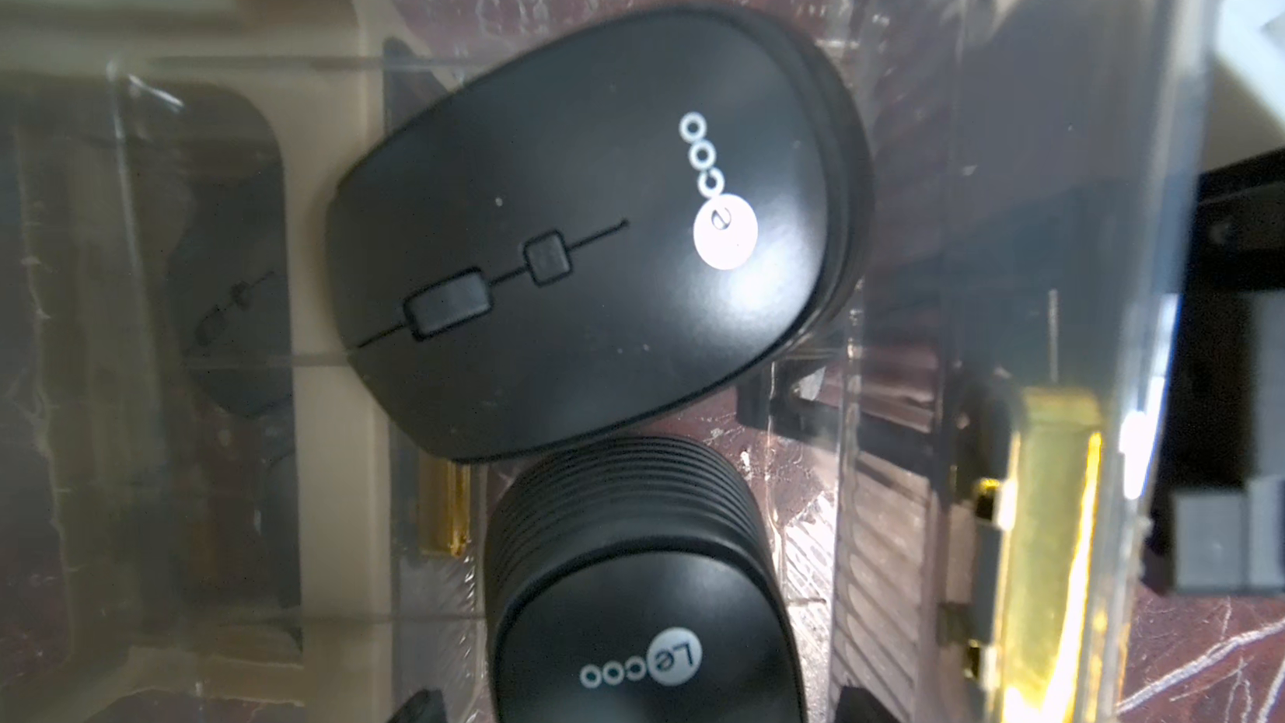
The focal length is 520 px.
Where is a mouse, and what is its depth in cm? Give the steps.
Pixel: (643, 661)
Opposite edges: (491, 690), (793, 640)
Apparent size = sqrt((793 - 491)**2 + (690 - 640)**2) = 306 px
True size ~ 5.6 cm
Depth = focal length * true size / apparent size = 520 * 5.6 / 306 = 9.5 cm
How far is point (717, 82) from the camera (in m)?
0.079
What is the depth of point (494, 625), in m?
0.095
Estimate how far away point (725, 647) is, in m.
0.095
